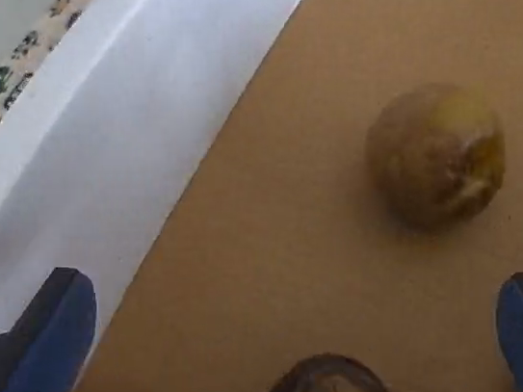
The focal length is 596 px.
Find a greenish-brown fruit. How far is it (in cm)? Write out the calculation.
Location: (433, 170)
Endpoints: (398, 94), (477, 215)
Size in pixels = sqrt((477 - 398)**2 + (215 - 94)**2) = 145 px
True size ~ 4.7 cm
Distance from the camera = focal length * true size / size in pixels = 596 * 4.7 / 145 = 19.3 cm
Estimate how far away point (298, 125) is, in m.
0.236
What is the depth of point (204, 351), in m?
0.188
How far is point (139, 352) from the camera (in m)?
0.189
